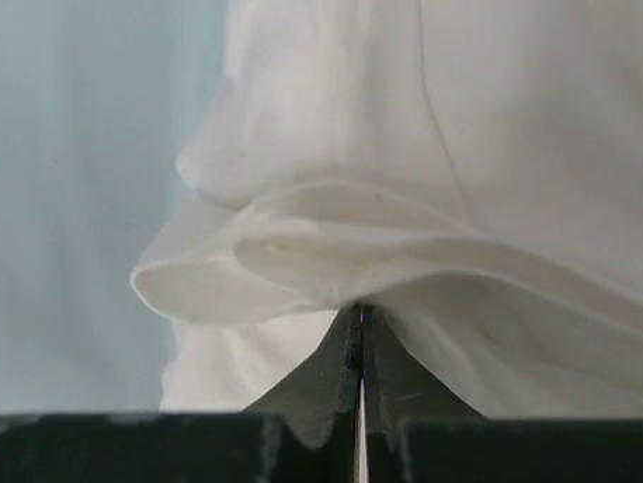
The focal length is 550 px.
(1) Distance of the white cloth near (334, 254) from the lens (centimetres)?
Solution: ~14.9 cm.
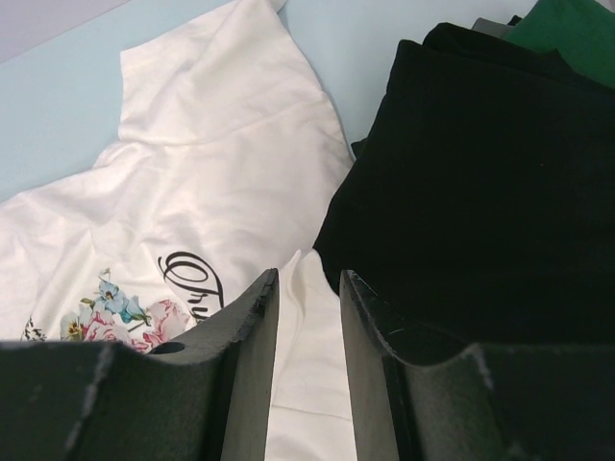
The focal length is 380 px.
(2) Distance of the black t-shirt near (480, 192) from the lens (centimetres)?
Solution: ~20.0 cm.
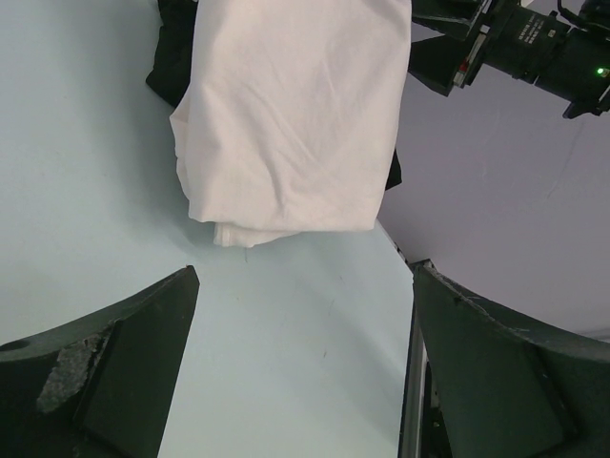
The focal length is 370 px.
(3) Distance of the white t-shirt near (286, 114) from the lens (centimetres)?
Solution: ~28.5 cm.
